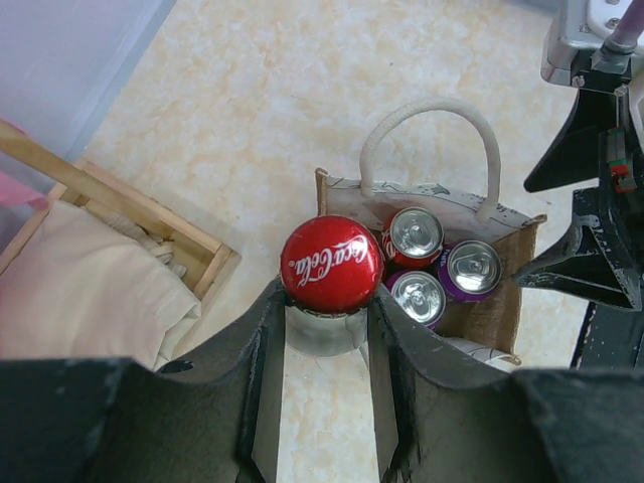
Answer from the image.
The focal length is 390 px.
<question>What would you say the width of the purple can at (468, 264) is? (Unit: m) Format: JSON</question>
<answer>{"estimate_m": 0.061}</answer>
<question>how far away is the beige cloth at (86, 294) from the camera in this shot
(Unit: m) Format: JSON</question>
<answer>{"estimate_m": 0.428}</answer>
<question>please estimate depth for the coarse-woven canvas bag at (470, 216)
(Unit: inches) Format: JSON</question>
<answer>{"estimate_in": 15.5}</answer>
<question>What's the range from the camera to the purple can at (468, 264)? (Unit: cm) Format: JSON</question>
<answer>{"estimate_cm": 39.1}</answer>
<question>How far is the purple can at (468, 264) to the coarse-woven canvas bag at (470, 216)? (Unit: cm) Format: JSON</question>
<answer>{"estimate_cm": 4.7}</answer>
